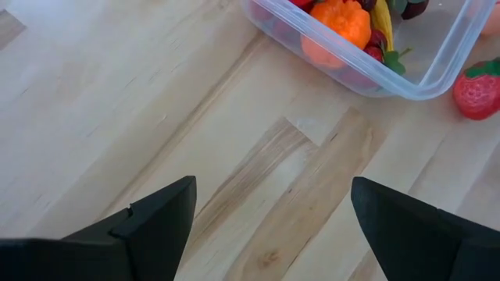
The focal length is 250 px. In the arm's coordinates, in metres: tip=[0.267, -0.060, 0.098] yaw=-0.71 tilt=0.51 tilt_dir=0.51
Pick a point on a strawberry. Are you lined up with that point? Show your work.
Strawberry: pixel (476, 88)
Where the gripper would land: (242, 182)
Offset right in the picture ≈ 0.194 m
Offset up in the picture ≈ 0.077 m
Picture right, in the arm's axes = (cos(yaw), sin(yaw)) = (cos(-0.71), sin(-0.71)) = (0.758, -0.652)
Picture up, in the arm's axes = (-sin(yaw), cos(yaw)) = (0.652, 0.758)
Move = offset right × picture right + offset up × picture up = 0.194 × (0.758, -0.652) + 0.077 × (0.652, 0.758) = (0.197, -0.068) m
Goal = tip + move = (0.267, -0.060) + (0.197, -0.068) = (0.464, -0.128) m
Length of the move = √(0.197² + (-0.068)²) = 0.208 m
Lined up (within 0.02 m)? 0.208 ≥ 0.02, so no
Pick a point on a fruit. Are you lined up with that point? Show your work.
Fruit: pixel (410, 15)
Where the gripper would land: (242, 182)
Offset right in the picture ≈ 0.149 m
Offset up in the picture ≈ 0.148 m
Picture right, in the arm's axes = (cos(yaw), sin(yaw)) = (cos(-0.71), sin(-0.71)) = (0.758, -0.652)
Picture up, in the arm's axes = (-sin(yaw), cos(yaw)) = (0.652, 0.758)
Move = offset right × picture right + offset up × picture up = 0.149 × (0.758, -0.652) + 0.148 × (0.652, 0.758) = (0.209, 0.015) m
Goal = tip + move = (0.267, -0.060) + (0.209, 0.015) = (0.476, -0.045) m
Length of the move = √(0.209² + 0.015²) = 0.210 m
Lined up (within 0.02 m)? 0.210 ≥ 0.02, so no
